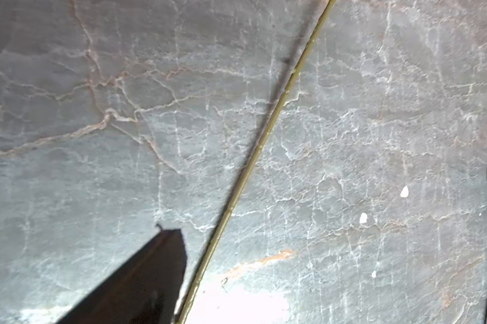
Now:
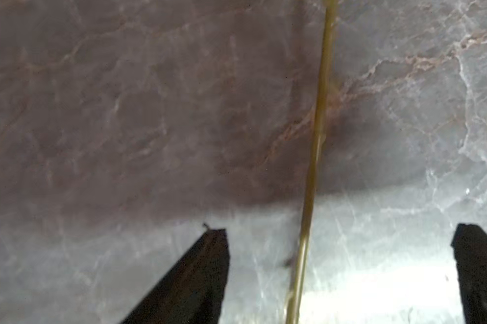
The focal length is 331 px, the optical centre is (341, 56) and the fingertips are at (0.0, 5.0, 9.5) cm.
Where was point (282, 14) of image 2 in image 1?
out of view
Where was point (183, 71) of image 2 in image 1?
out of view
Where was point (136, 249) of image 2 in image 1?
[212, 7]
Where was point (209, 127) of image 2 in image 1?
out of view
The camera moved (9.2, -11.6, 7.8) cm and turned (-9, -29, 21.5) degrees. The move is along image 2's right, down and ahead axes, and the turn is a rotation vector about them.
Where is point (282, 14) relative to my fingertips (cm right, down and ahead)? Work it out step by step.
Same point in image 1: out of view, so can't triangulate
Estimated depth ≈ 13.6 cm
Right of the camera = (x - centre x) · depth / focal length = (282 - 341) · 13.6 / 331 = -2.4 cm
Down from the camera = (y - centre y) · depth / focal length = (14 - 56) · 13.6 / 331 = -1.7 cm
Offset = (right, down, depth) - fingertips = (-2.4, -1.7, 13.6) - (0.0, 5.0, 9.5) = (-2.4, -6.7, 4.1) cm
If I closed now, would that point be between the fingertips? no
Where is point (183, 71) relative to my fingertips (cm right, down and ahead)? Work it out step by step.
Same point in image 1: out of view, so can't triangulate
Estimated depth ≈ 13.0 cm
Right of the camera = (x - centre x) · depth / focal length = (183 - 341) · 13.0 / 331 = -6.2 cm
Down from the camera = (y - centre y) · depth / focal length = (71 - 56) · 13.0 / 331 = 0.6 cm
Offset = (right, down, depth) - fingertips = (-6.2, 0.6, 13.0) - (0.0, 5.0, 9.5) = (-6.2, -4.4, 3.5) cm
If I closed now, would that point be between the fingertips? no
